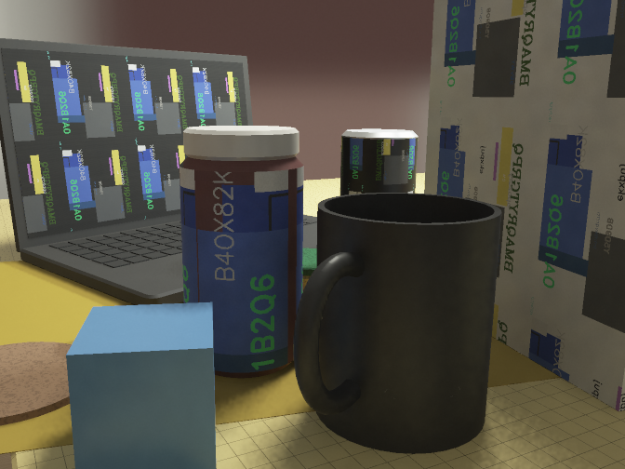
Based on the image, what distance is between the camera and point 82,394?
23.3 cm

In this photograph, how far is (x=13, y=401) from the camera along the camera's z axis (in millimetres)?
296

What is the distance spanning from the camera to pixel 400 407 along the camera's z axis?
26.2cm

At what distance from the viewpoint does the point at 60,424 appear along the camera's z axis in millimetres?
284

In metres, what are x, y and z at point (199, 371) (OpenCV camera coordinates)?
(-0.044, 0.054, 0.239)

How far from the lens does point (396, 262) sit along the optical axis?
0.816 ft

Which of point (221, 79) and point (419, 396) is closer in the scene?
point (419, 396)

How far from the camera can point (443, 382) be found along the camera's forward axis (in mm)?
261

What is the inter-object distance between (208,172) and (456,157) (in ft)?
0.626

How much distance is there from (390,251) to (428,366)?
0.170ft

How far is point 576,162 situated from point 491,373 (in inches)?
4.85

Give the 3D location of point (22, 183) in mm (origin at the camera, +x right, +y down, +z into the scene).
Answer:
(-266, -47, 557)

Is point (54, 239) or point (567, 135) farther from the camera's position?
point (54, 239)

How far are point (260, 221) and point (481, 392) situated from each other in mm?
133

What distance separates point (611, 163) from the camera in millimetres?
299

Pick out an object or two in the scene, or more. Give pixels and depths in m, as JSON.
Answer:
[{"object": "cube", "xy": [143, 388], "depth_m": 0.236}, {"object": "laptop", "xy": [108, 155], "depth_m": 0.621}, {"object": "mug", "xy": [400, 319], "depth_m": 0.253}]

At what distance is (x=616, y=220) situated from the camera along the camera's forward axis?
0.979 ft

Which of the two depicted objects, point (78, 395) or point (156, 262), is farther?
point (156, 262)
